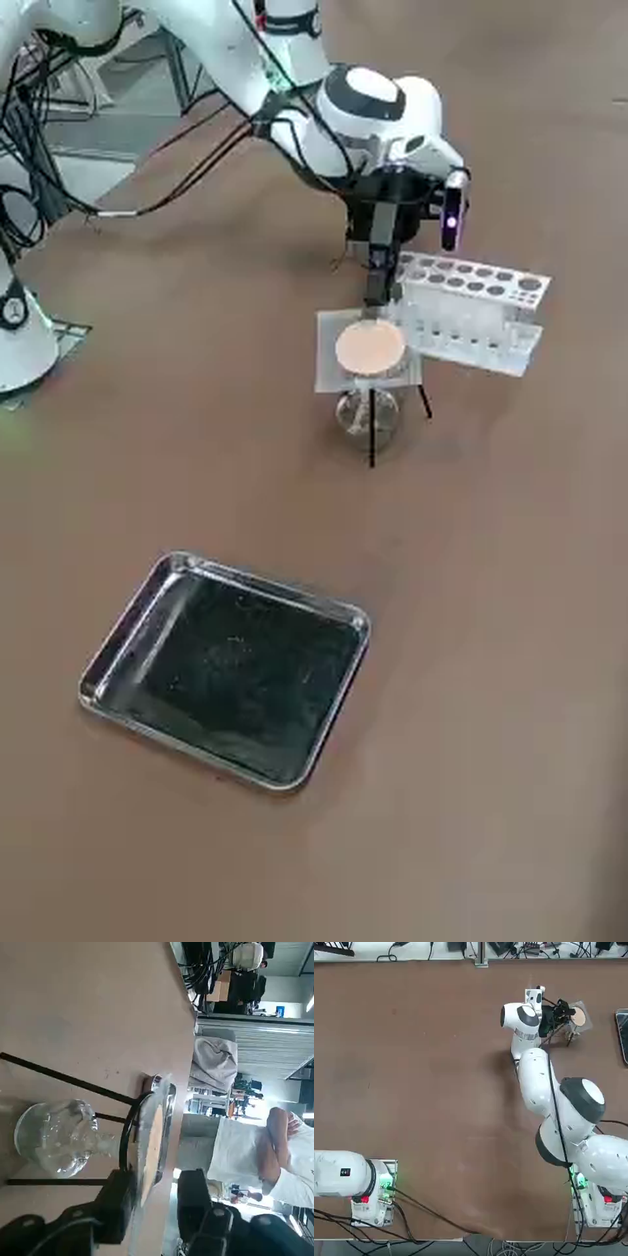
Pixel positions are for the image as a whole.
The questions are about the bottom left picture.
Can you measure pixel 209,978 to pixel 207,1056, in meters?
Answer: They're about 0.90 m apart.
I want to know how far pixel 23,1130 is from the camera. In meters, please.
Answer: It's about 0.24 m away.
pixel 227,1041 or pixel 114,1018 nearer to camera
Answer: Closer: pixel 114,1018
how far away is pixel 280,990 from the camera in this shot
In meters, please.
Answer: It's about 5.54 m away.
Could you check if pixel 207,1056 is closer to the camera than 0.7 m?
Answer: No.
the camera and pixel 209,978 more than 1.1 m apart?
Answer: No.
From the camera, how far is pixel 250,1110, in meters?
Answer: 5.71 m.
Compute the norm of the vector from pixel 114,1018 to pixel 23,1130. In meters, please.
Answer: I get 0.22 m.
